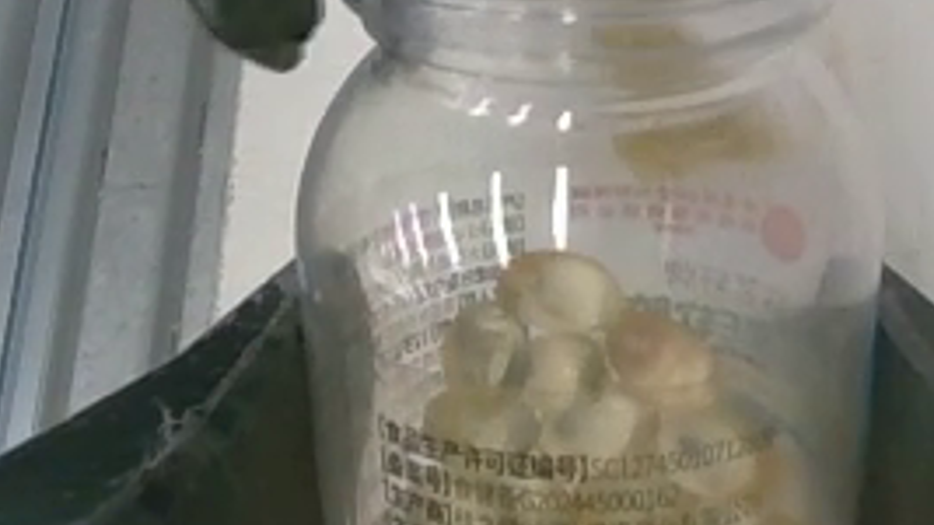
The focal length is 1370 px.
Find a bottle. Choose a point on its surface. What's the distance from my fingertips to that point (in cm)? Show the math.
Where the fingertips would meet: at (597, 287), depth ≈ 14.9 cm
Bottle: at (592, 236), depth ≈ 9.7 cm
Forward = object depth - fingertip depth = 9.7 - 14.9 = -5.2 cm
Right of the fingertips ≈ 0.0 cm
Down from the fingertips ≈ -1.0 cm
Distance = √(forward² + right² + down²) = √((-5.2)² + 0.0² + (-1.0)²) = 5.3 cm
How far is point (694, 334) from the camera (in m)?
0.099
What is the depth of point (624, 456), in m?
0.101
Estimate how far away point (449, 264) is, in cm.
10.0
